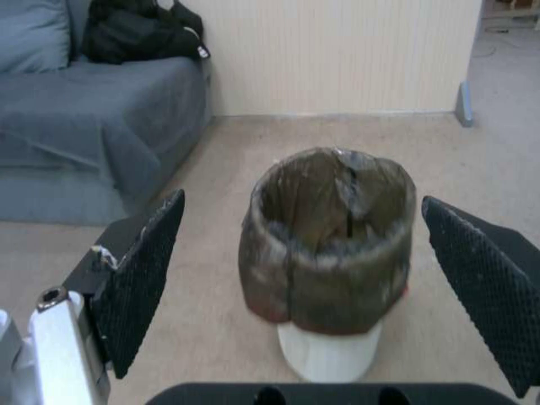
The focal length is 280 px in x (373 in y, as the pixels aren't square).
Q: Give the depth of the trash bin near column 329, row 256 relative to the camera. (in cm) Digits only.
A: 32.9
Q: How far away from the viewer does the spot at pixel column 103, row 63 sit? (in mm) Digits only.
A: 1146
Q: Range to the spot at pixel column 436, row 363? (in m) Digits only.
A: 0.493
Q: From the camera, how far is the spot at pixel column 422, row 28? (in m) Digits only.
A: 1.157
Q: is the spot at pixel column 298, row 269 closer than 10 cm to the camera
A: no
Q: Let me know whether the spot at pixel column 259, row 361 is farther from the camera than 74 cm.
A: no
